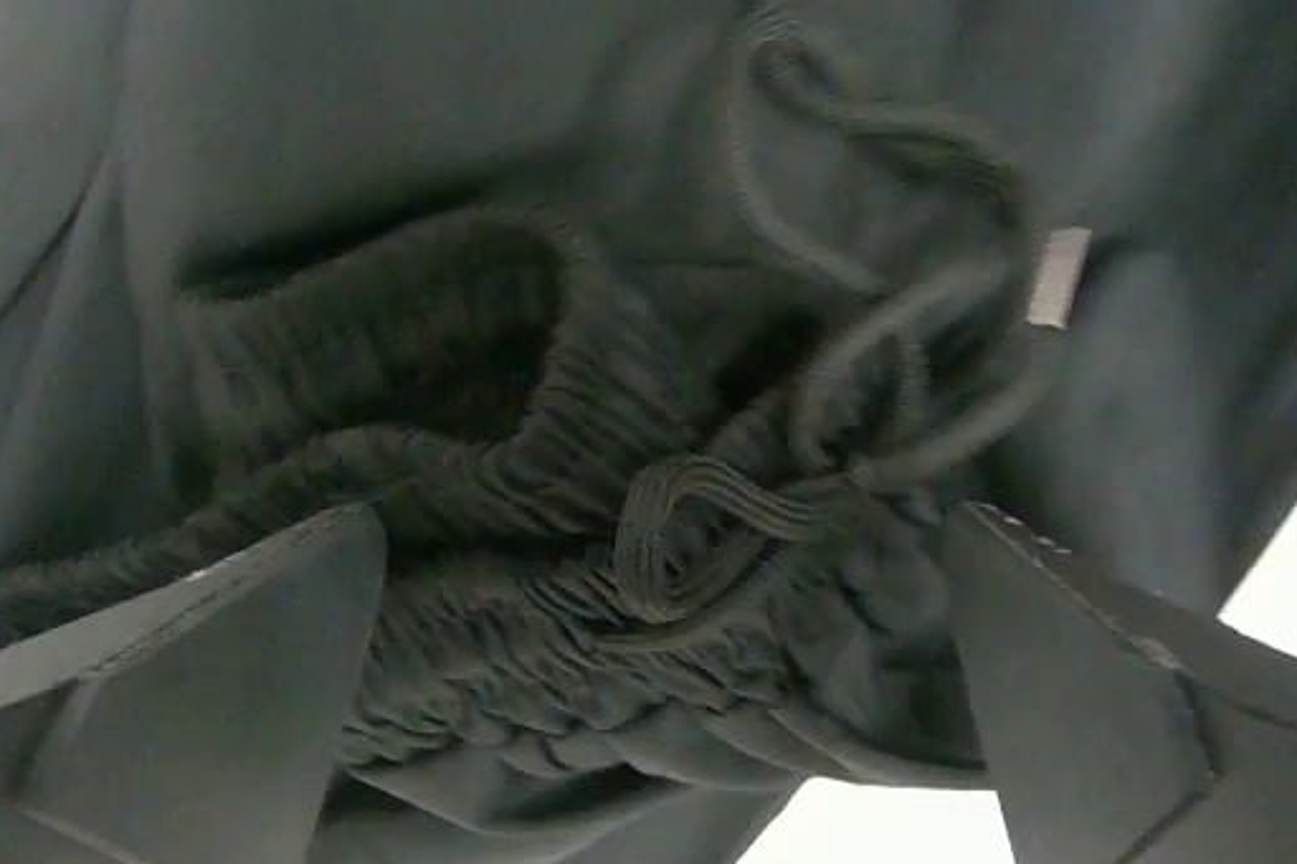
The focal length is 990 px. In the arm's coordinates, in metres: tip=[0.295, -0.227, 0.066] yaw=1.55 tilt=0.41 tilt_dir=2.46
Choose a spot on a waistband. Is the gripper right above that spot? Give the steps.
Waistband: at (480, 558)
Going straight down, the gripper lands at: (656, 529)
Error right in the image ≈ -0.027 m
Error up in the image ≈ -0.006 m
Image right, in the arm's axes = (cos(yaw), sin(yaw)) = (cos(1.55), sin(1.55)) = (0.021, 1.000)
Image up, in the arm's axes = (-sin(yaw), cos(yaw)) = (-1.000, 0.021)
Move = error right * image right + error up * image up = -0.027 * (0.021, 1.000) + (-0.006) * (-1.000, 0.021) = (0.005, -0.027) m
Goal = tip + move = (0.295, -0.227) + (0.005, -0.027) = (0.300, -0.254) m
Length of the move = sqrt(0.005^2 + (-0.027)^2) = 0.027 m
Lined up (within 0.02 m)? 0.027 >= 0.02, so no
